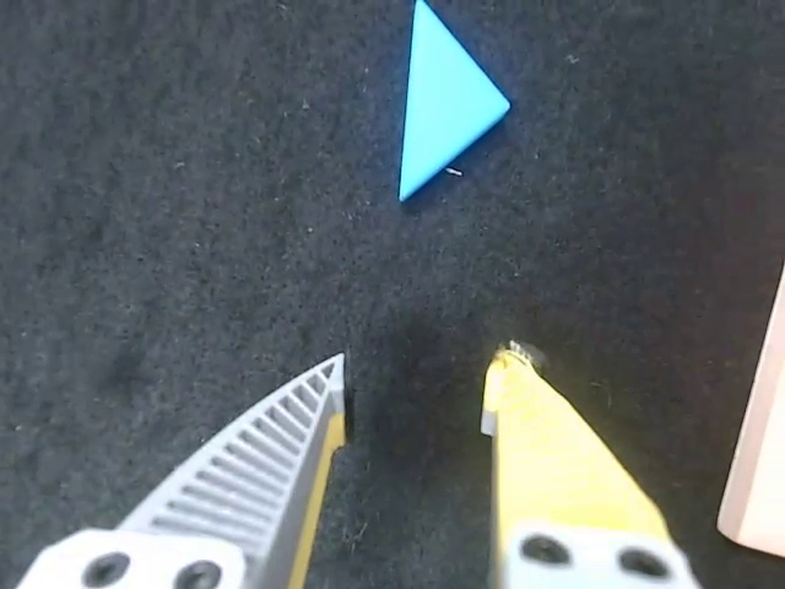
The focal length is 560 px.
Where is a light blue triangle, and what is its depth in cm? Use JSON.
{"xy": [448, 103], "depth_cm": 13.7}
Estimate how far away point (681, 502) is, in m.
0.143
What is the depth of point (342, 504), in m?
0.146
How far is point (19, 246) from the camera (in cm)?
14.8
